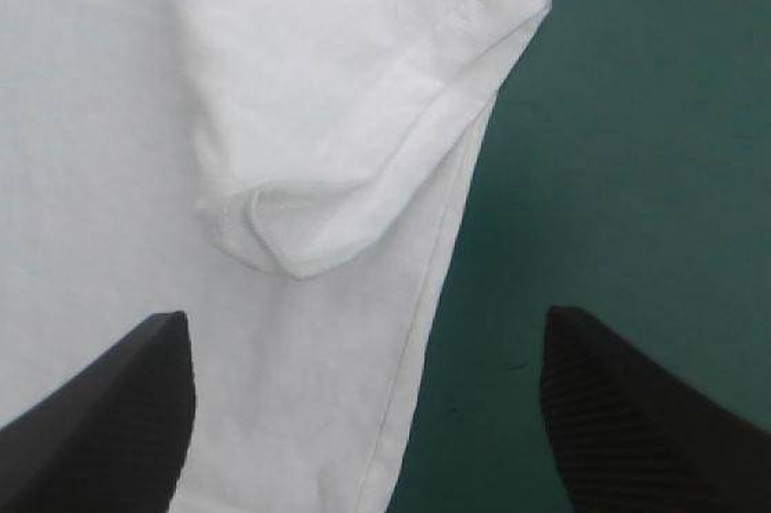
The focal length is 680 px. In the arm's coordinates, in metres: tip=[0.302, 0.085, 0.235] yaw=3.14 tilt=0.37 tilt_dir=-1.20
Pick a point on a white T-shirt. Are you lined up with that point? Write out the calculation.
White T-shirt: pixel (355, 17)
Going straight down, the gripper lands at: (406, 258)
Gap right in the image: about -0.022 m
Gap up in the image: about 0.092 m
Image right, in the arm's axes = (cos(yaw), sin(yaw)) = (cos(3.14), sin(3.14)) = (-1.000, 0.002)
Image up, in the arm's axes = (-sin(yaw), cos(yaw)) = (-0.002, -1.000)
Move = gap right * image right + gap up * image up = -0.022 * (-1.000, 0.002) + 0.092 * (-0.002, -1.000) = (0.022, -0.092) m
New position = tip + move = (0.302, 0.085) + (0.022, -0.092) = (0.324, -0.007) m
Distance to move = sqrt(0.022^2 + (-0.092)^2) = 0.095 m
Lined up (within 0.02 m)? 0.095 >= 0.02, so no
